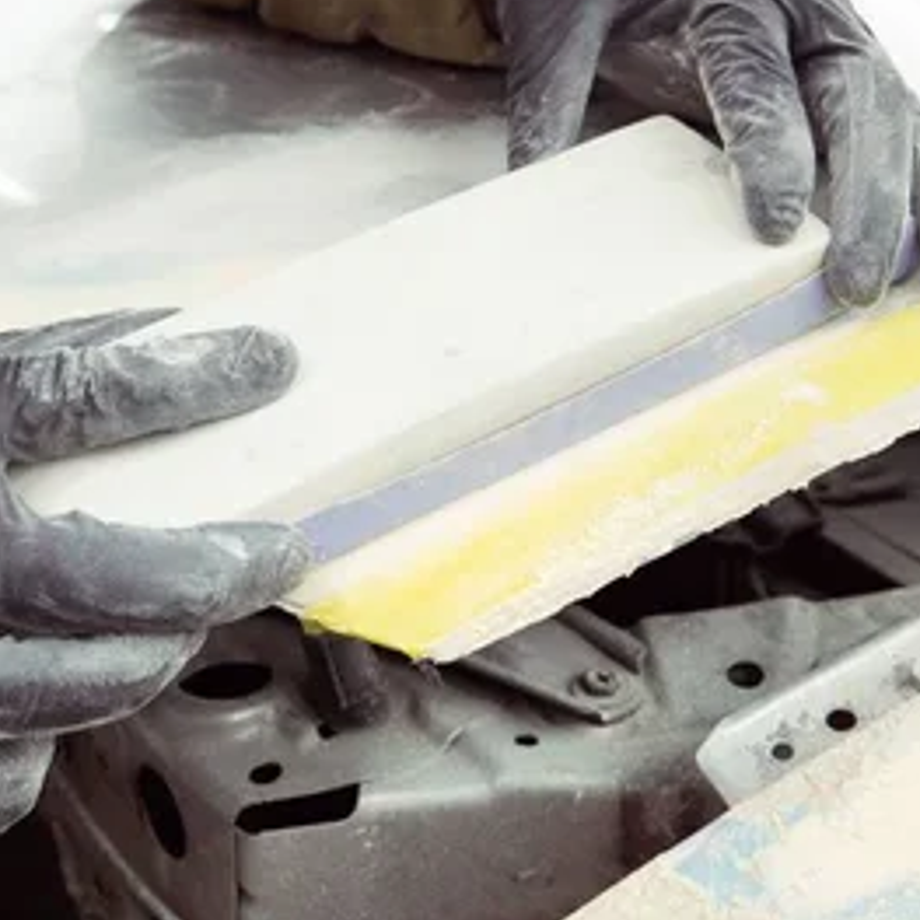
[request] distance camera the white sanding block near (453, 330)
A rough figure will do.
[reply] 75 centimeters
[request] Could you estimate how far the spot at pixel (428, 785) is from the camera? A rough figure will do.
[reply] 74 centimeters
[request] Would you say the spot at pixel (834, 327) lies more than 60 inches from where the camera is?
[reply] no
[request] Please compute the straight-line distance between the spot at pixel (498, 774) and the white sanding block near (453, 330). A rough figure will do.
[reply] 11 centimeters
